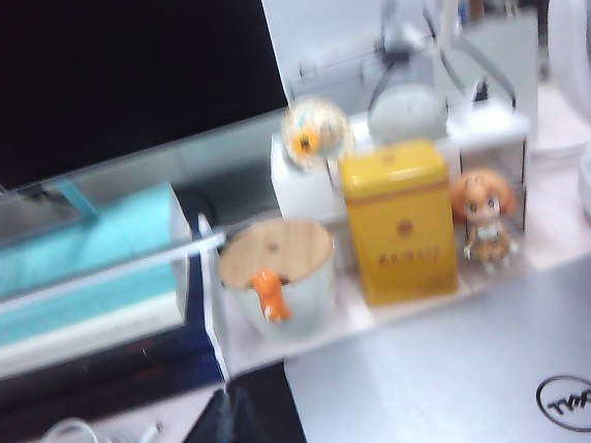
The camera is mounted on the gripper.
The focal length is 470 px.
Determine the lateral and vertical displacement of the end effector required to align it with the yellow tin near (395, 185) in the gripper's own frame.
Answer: right by 3.8 inches, then down by 3.8 inches
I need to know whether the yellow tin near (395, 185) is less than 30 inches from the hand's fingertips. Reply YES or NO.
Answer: YES
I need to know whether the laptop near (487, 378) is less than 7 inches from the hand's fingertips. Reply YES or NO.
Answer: NO
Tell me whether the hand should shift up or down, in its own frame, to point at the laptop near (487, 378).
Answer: down
